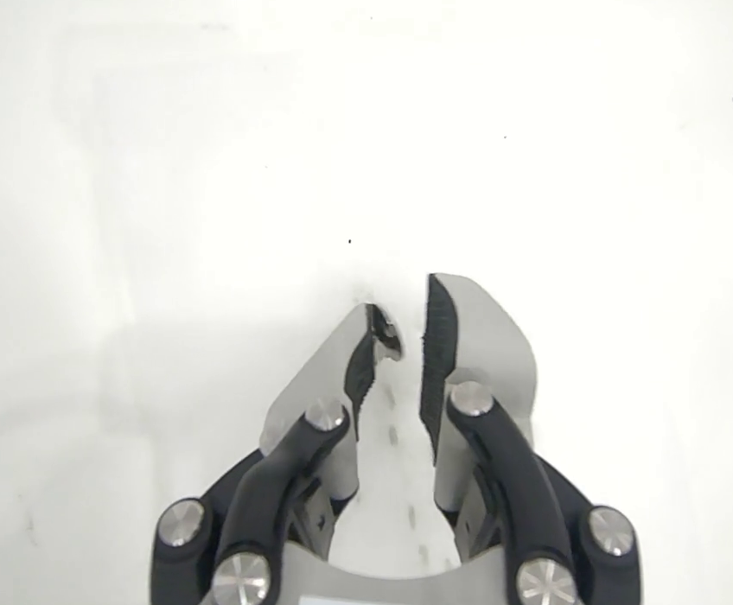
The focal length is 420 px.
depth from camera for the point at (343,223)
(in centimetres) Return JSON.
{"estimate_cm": 14.5}

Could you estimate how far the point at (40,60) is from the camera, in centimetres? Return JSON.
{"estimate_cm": 13.3}

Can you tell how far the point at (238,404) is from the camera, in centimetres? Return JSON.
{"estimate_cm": 13.5}

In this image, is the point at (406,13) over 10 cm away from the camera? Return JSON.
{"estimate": true}

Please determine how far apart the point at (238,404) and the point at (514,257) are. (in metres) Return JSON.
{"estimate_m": 0.112}

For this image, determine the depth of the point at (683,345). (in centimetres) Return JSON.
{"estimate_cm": 16.6}

